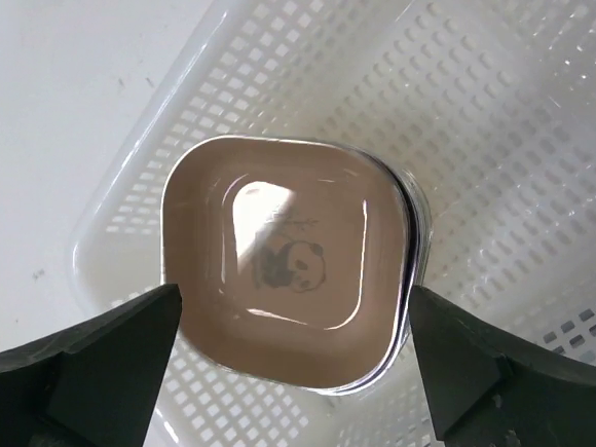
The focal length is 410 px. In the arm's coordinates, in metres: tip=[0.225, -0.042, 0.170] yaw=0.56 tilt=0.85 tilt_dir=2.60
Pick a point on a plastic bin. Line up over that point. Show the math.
Plastic bin: at (494, 98)
Spot straight below the gripper: (401, 244)
Error right in the picture: about 0.056 m
Error up in the picture: about 0.095 m
Picture right, in the arm's axes = (cos(yaw), sin(yaw)) = (cos(0.56), sin(0.56)) = (0.847, 0.531)
Picture up, in the arm's axes = (-sin(yaw), cos(yaw)) = (-0.531, 0.847)
Move = error right * picture right + error up * picture up = 0.056 * (0.847, 0.531) + 0.095 * (-0.531, 0.847) = (-0.003, 0.110) m
Goal = tip + move = (0.225, -0.042) + (-0.003, 0.110) = (0.222, 0.068) m
Length of the move = sqrt((-0.003)^2 + 0.110^2) = 0.110 m
Lined up before the move (within 0.02 m)? 0.110 >= 0.02, so no
